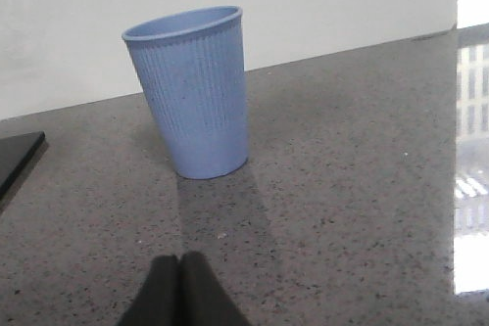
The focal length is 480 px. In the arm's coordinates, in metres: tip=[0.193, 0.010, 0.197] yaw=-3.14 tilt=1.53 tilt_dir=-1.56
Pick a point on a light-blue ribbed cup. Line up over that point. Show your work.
Light-blue ribbed cup: at (192, 92)
Spot straight below the gripper: below the image
Error right in the image ~ 0.005 m
Error up in the image ~ 0.197 m
Image right, in the arm's axes = (cos(yaw), sin(yaw)) = (cos(-3.14), sin(-3.14)) = (-1.000, -0.002)
Image up, in the arm's axes = (-sin(yaw), cos(yaw)) = (0.002, -1.000)
Move = error right * image right + error up * image up = 0.005 * (-1.000, -0.002) + 0.197 * (0.002, -1.000) = (-0.005, -0.197) m
Goal = tip + move = (0.193, 0.010) + (-0.005, -0.197) = (0.188, -0.187) m
Distance to move = sqrt((-0.005)**2 + (-0.197)**2) = 0.197 m
Lined up before the move (within 0.02 m)? 0.197 >= 0.02, so no
